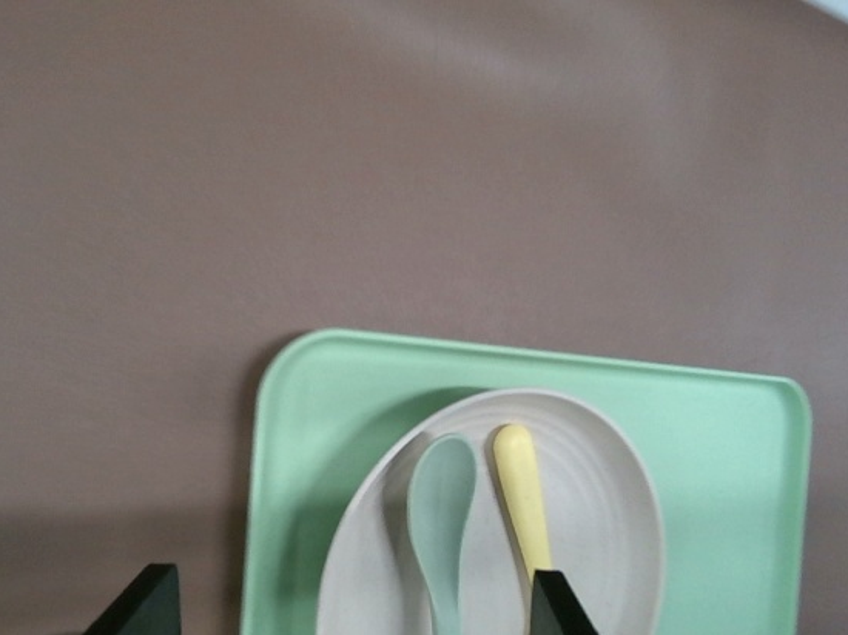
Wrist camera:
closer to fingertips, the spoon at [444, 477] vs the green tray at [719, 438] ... the spoon
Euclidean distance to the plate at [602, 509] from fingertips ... 19.8 cm
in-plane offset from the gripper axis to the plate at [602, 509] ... right 12.2 cm and down 2.3 cm
